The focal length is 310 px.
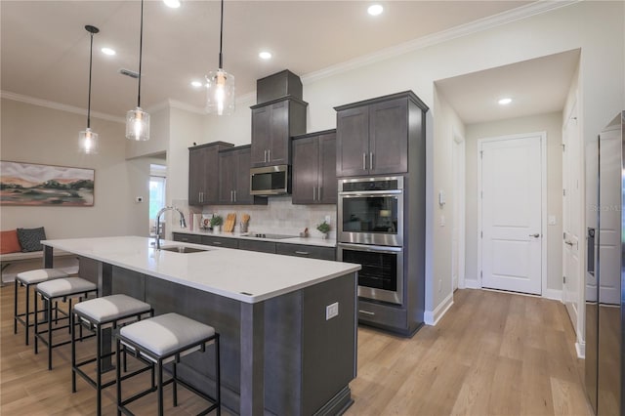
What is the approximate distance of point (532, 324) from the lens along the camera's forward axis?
3.45 metres

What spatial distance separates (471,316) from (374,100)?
273cm

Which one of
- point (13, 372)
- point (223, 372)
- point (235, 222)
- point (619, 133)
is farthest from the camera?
point (235, 222)

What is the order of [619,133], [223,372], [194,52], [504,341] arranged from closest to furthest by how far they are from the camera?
1. [619,133]
2. [223,372]
3. [504,341]
4. [194,52]

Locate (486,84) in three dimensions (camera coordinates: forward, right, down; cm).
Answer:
(348, 193, -137)

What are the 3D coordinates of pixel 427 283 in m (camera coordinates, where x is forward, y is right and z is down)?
(3.45, 1.26, 0.83)

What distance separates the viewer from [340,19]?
3.12 metres

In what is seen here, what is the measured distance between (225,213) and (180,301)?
11.8 feet

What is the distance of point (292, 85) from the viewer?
14.5ft

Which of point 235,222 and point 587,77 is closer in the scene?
point 587,77

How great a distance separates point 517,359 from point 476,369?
460 millimetres

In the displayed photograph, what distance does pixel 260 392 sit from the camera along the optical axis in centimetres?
135

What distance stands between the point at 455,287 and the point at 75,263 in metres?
6.87

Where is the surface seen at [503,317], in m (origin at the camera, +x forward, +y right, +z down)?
(3.67, 2.22, 1.28)

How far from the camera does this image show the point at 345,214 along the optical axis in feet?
11.3

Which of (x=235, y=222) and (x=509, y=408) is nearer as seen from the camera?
(x=509, y=408)

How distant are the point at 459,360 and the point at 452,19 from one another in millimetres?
3163

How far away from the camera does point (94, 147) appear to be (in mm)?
3523

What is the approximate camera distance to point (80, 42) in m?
3.66

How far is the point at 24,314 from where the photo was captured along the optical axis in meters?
3.29

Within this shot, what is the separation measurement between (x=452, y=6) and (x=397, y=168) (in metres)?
1.54

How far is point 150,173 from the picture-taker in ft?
25.3

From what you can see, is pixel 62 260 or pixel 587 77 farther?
pixel 62 260
